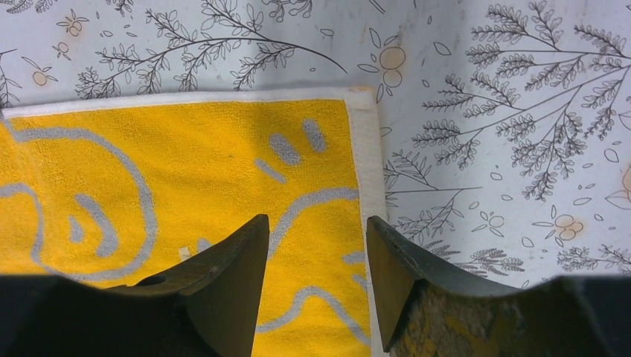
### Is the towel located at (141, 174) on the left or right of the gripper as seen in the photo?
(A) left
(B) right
(A) left

